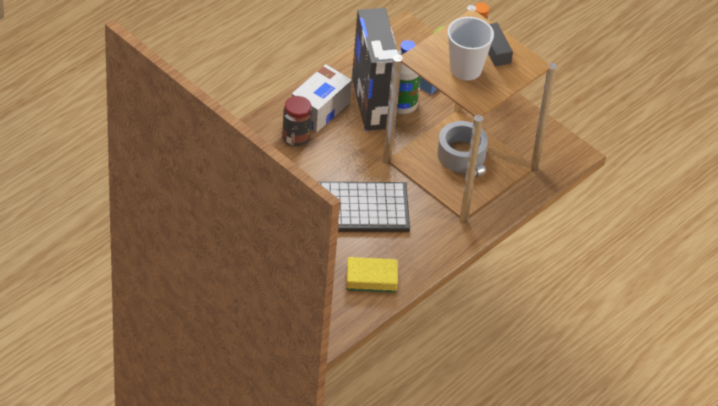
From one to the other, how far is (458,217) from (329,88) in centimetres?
40.2

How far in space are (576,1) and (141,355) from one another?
194.3cm

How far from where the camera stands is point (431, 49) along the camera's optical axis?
15.479ft

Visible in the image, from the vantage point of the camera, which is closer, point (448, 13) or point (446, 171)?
point (446, 171)

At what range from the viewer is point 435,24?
6347 millimetres

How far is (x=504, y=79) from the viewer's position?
4.67 meters

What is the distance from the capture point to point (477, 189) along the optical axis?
4.88 metres

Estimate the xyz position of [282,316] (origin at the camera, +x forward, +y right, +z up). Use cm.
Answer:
(451.9, -14.8, -22.0)

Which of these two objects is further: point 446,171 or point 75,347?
point 75,347

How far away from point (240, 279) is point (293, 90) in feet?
2.06

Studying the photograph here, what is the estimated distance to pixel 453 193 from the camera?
486.8cm

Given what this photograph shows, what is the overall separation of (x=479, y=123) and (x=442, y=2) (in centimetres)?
185.1

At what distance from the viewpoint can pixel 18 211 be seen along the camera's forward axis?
19.062 ft

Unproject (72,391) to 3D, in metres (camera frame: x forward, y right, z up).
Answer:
(5.454, -0.668, -0.439)

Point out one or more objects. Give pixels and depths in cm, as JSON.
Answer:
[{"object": "jar", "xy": [297, 121], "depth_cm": 487.2}, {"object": "cup", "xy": [468, 46], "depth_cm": 468.6}]

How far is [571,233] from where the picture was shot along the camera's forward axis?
5.88 meters

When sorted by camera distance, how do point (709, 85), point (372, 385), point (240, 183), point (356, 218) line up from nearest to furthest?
1. point (240, 183)
2. point (356, 218)
3. point (372, 385)
4. point (709, 85)

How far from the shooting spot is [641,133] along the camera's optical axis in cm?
612.4
